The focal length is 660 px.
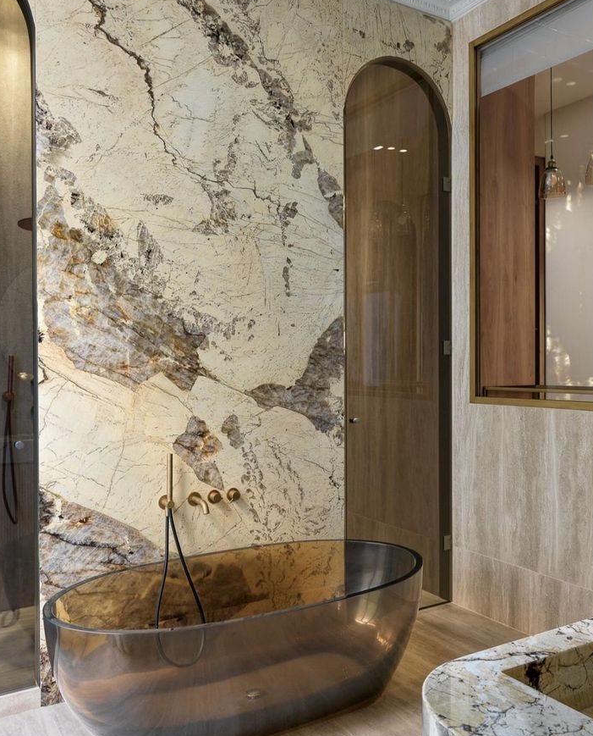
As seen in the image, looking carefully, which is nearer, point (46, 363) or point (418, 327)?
point (46, 363)

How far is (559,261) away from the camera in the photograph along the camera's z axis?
112 inches

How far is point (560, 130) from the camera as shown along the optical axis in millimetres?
2820

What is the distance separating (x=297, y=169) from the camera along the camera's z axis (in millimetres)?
2932

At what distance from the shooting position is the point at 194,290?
2.69m

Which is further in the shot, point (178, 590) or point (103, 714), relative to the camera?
point (178, 590)

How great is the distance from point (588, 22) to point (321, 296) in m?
1.57

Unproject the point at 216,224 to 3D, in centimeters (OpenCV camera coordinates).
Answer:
(-33, -59, 274)

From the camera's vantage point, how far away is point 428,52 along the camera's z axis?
10.9ft

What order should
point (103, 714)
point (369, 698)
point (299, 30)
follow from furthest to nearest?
point (299, 30)
point (369, 698)
point (103, 714)

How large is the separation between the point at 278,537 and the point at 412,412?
3.02 ft

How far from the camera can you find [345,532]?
3.09 m

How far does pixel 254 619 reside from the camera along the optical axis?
1987 millimetres

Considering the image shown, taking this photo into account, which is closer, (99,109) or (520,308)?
(99,109)

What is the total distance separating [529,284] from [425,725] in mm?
2372

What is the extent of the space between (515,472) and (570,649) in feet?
6.44

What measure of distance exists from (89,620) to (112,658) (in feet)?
1.27

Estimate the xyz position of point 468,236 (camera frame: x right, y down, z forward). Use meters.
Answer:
(0.85, -0.65, 3.29)

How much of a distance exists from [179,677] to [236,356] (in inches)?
50.4

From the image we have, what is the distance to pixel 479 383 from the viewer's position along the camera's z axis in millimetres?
3250

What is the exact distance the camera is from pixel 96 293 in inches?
97.8

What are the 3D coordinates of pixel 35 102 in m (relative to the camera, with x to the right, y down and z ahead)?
(-0.93, -0.94, 2.38)

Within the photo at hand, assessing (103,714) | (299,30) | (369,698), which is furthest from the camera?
(299,30)
